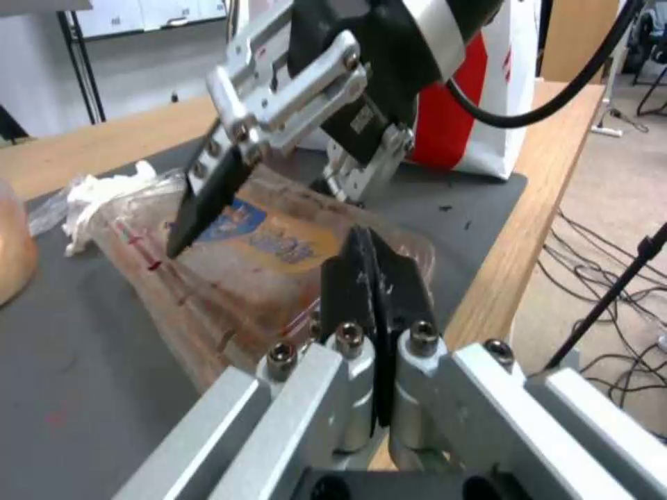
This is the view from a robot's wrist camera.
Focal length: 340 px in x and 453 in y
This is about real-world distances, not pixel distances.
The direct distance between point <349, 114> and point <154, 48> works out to 305 centimeters.
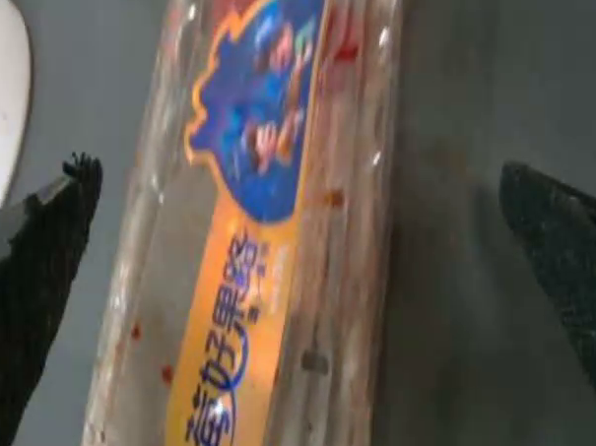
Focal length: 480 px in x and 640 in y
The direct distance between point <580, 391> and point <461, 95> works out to 8 centimeters.
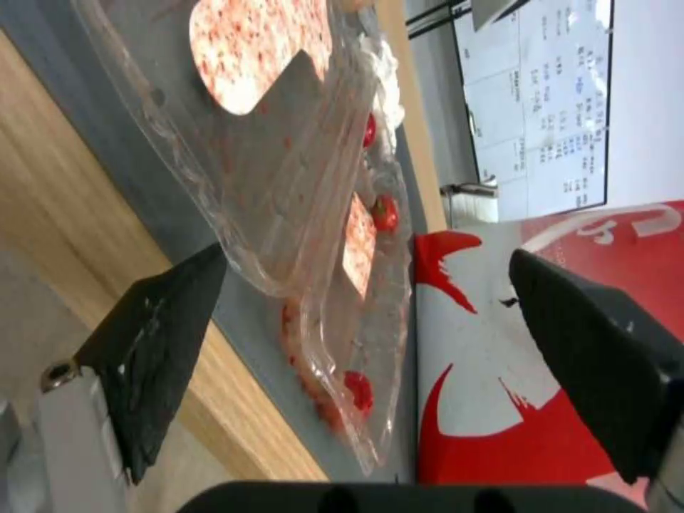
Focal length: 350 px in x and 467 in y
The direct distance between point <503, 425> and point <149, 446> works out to 29 centimeters.
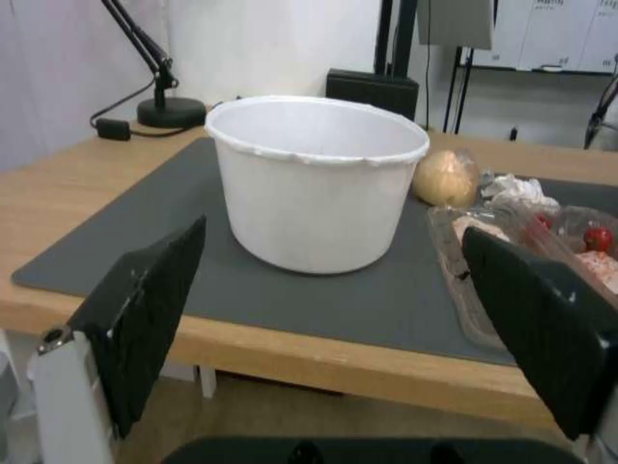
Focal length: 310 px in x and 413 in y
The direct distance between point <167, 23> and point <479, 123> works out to 285 centimeters.
